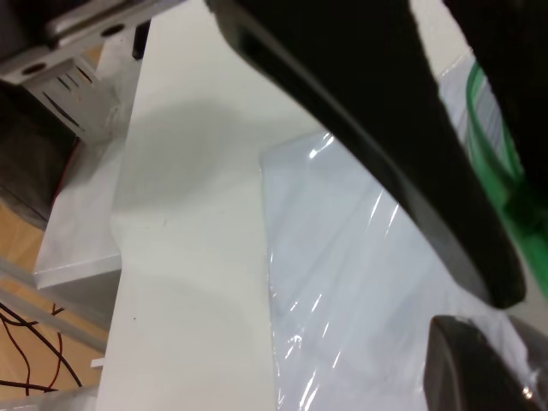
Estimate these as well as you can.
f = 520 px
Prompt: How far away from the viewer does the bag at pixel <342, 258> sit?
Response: 315 millimetres

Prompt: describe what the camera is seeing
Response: Black gripper fingers reach over a shiny clear plastic sheet or bag on a white surface, with something green at the right and wires over a wood-coloured floor at the lower left.

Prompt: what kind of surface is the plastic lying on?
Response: It's lying on a plain white tabletop.

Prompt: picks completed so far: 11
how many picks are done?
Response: 11 picks

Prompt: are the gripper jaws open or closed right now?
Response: The gripper looks open, with a gap between its two black fingers.

